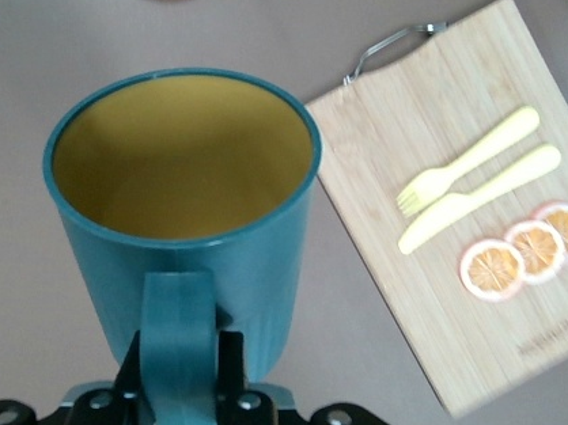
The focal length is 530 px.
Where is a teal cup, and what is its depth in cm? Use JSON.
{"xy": [181, 170], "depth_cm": 19.9}
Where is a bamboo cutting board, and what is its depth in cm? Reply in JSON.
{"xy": [411, 116], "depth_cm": 49.3}
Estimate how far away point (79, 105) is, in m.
0.170
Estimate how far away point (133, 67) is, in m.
0.504
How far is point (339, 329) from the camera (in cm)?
51.3
